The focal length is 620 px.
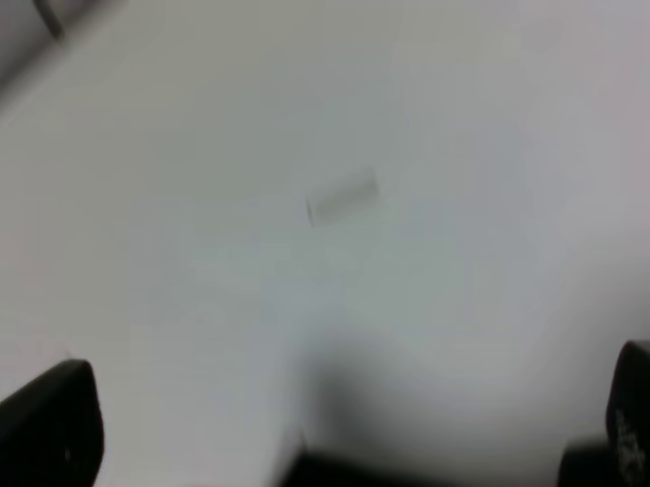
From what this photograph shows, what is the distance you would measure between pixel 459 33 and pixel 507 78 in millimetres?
32

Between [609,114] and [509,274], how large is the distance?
8.2 centimetres

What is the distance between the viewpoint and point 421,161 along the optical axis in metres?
0.246

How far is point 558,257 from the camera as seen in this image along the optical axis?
0.726 ft

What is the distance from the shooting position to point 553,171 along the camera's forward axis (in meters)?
0.236

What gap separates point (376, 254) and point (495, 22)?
126 mm

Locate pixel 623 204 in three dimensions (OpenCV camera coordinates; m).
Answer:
(0.109, -0.013, 0.227)

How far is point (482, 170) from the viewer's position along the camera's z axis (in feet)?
0.785

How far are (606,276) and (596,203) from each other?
0.093 ft

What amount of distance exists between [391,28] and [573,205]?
11.7cm

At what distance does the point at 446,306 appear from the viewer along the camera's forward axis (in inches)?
8.64

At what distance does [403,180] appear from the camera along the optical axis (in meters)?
0.244

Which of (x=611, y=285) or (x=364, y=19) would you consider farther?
(x=364, y=19)

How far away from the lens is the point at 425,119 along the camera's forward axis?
0.842ft

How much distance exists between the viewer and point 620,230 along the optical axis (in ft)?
0.730

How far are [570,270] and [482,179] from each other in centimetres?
4.7

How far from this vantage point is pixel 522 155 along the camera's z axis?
0.241m

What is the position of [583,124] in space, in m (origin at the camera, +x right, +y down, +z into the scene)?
(0.102, -0.046, 0.245)

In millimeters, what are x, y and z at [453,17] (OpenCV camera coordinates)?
(59, -101, 281)
